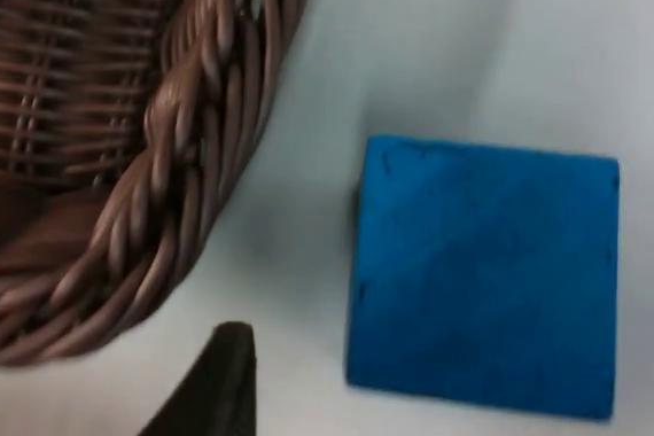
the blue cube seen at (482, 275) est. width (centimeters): 5
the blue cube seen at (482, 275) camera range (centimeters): 13
